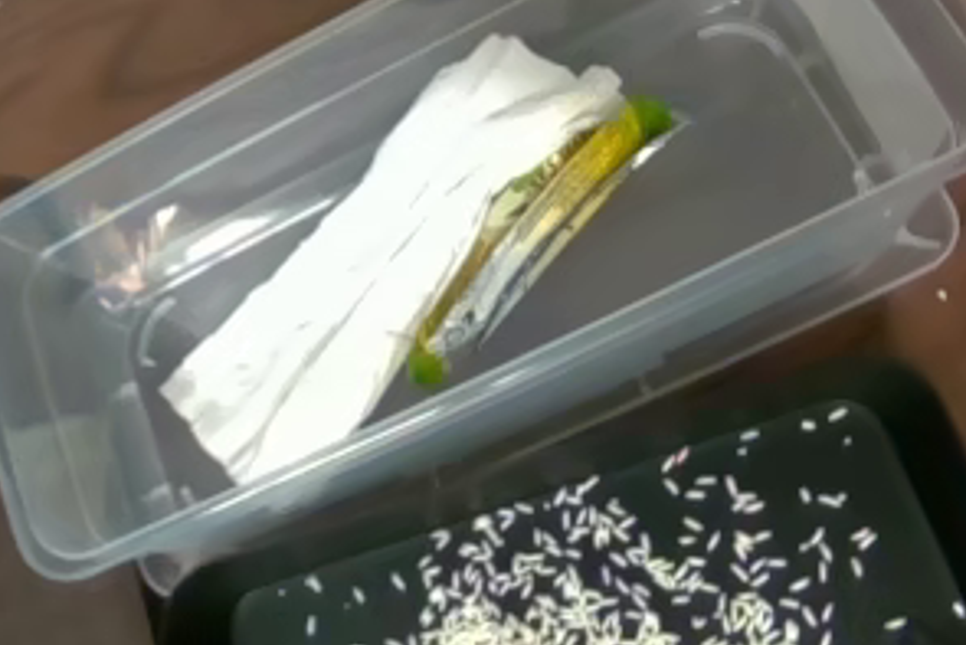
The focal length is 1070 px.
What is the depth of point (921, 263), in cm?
36.9
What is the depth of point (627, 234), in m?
0.397
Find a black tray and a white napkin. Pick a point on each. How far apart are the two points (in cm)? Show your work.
Black tray: at (885, 453), depth: about 35.6 cm
White napkin: at (273, 387), depth: about 41.0 cm
Gap in the image plane: about 21.1 cm
Depth gap = 41.0 - 35.6 = 5.4 cm
Total distance = sqrt(gap in the image plane^2 + depth gap^2) = sqrt(21.1^2 + 5.4^2) = 21.8 cm
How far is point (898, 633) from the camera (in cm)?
34.2
